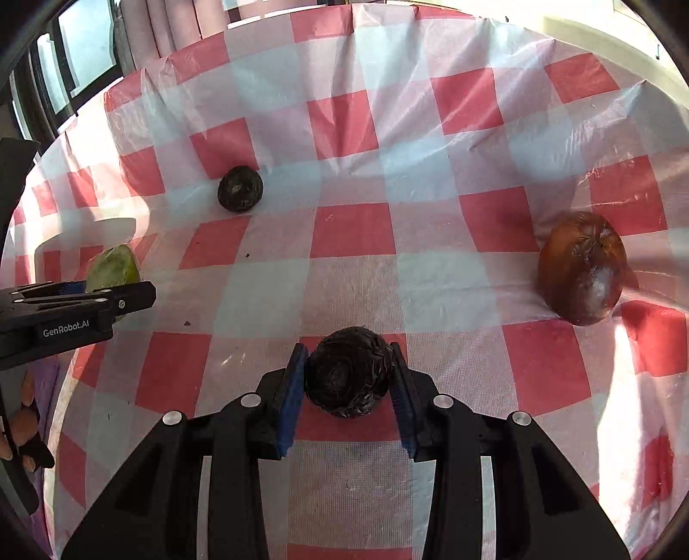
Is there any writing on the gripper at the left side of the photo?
Yes, there is.
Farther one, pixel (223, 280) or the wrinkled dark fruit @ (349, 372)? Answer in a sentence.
Pixel (223, 280) sits farther back.
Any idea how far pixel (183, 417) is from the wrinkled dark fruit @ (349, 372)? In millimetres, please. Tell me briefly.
About 64 millimeters, straight-line.
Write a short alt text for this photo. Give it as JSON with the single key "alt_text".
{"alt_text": "A black gripper holds a dark, wrinkled round object above a checked tablecloth with other fruit-like objects on it."}
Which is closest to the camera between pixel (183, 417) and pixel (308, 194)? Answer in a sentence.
The nearer one is pixel (183, 417).
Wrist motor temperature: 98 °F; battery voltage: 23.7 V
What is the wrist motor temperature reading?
98 °F
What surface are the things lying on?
They are on a shiny checked cloth in red, white and pale blue.
